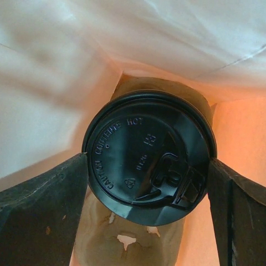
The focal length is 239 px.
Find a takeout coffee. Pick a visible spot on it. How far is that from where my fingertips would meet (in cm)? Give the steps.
Where the fingertips would meet: at (146, 160), depth ≈ 14.9 cm
Takeout coffee: at (148, 149), depth ≈ 14.3 cm
Forward = object depth - fingertip depth = 14.3 - 14.9 = -0.6 cm
Right of the fingertips ≈ 0.1 cm
Down from the fingertips ≈ -0.7 cm
Total distance = √(forward² + right² + down²) = √((-0.6)² + 0.1² + (-0.7)²) = 0.9 cm
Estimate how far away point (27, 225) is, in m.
0.08
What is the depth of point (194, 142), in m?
0.14
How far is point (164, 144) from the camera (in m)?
0.14
